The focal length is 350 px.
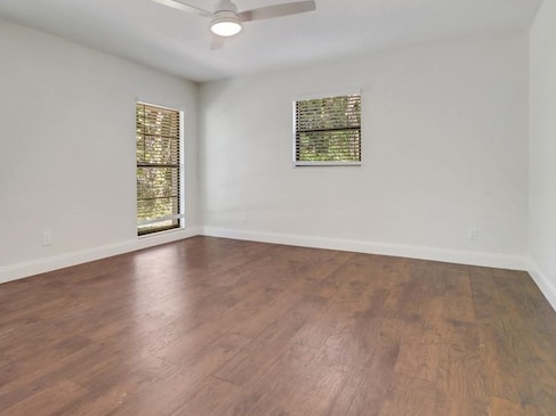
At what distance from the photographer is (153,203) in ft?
16.6

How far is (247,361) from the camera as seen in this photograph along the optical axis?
6.47 ft

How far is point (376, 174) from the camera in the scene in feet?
14.9

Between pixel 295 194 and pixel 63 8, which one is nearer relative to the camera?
pixel 63 8

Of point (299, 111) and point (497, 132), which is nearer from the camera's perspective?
point (497, 132)

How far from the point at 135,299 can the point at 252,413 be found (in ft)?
5.64

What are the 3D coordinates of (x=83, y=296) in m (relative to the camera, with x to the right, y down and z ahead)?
(-1.67, 0.76, 2.91)

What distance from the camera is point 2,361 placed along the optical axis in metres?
1.88

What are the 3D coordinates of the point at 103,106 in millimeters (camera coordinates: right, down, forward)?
(-2173, -1261, 4144)

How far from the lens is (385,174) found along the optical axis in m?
4.48

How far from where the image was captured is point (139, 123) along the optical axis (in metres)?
4.72

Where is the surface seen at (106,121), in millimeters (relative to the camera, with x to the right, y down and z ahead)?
(-2153, -1089, 4198)

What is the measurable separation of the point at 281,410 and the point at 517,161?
11.9 ft

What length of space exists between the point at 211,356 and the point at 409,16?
340 centimetres

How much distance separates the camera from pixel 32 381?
1.72 metres

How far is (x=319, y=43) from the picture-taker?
3.99 metres

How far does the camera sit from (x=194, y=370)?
1.86 m

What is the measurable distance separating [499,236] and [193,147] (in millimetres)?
4395

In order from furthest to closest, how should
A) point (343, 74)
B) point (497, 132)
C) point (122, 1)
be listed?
point (343, 74) → point (497, 132) → point (122, 1)

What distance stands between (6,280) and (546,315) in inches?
182

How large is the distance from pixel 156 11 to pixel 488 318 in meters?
3.71

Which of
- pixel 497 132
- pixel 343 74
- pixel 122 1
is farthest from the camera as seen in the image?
pixel 343 74
